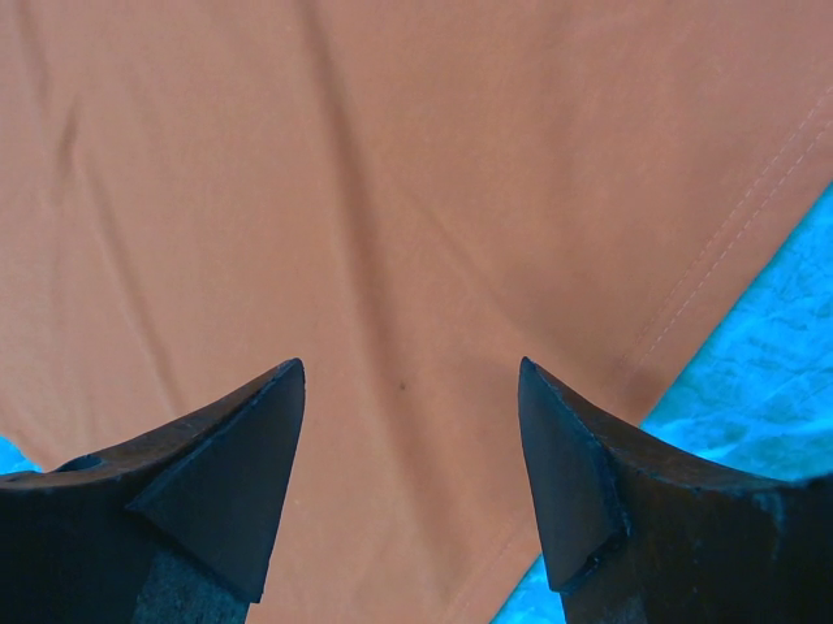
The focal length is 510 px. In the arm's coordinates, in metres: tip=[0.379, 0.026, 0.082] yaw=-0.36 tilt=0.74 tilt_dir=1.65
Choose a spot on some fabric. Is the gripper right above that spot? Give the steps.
Fabric: at (406, 195)
Going straight down, the gripper lands at: (476, 320)
Offset right in the picture: about -0.031 m
Offset up in the picture: about 0.050 m
Picture right, in the arm's axes = (cos(yaw), sin(yaw)) = (cos(-0.36), sin(-0.36)) = (0.936, -0.352)
Picture up, in the arm's axes = (-sin(yaw), cos(yaw)) = (0.352, 0.936)
Move = offset right * picture right + offset up * picture up = -0.031 * (0.936, -0.352) + 0.050 * (0.352, 0.936) = (-0.011, 0.058) m
Goal = tip + move = (0.379, 0.026) + (-0.011, 0.058) = (0.368, 0.084) m
Distance to move = sqrt((-0.011)^2 + 0.058^2) = 0.059 m
Lined up (within 0.02 m)? 0.059 >= 0.02, so no
